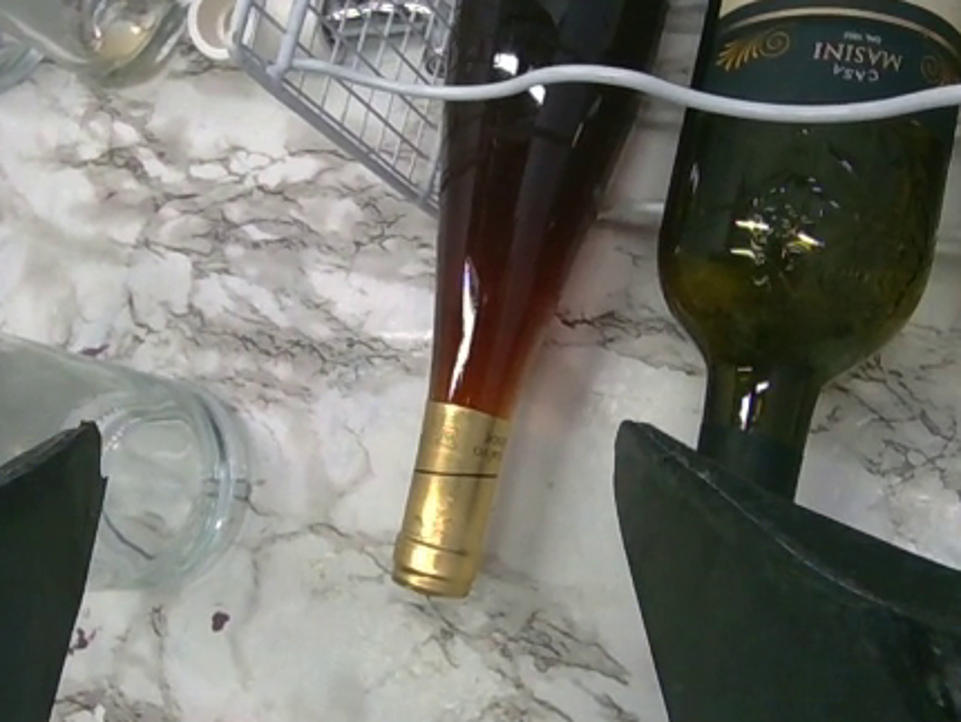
Input: Which direction would be a mistaken instruction for sliding from the amber wine bottle seen at (x=528, y=159) over to the dark green bottle seen at (x=796, y=231) in this image, right or left?
Output: Left
Input: Which piece, right or left, would the gold cap seen at (x=439, y=548) land in if the picture were sliced top to bottom at a point between the gold cap seen at (x=439, y=548) and the dark green bottle seen at (x=796, y=231)?
Output: Left
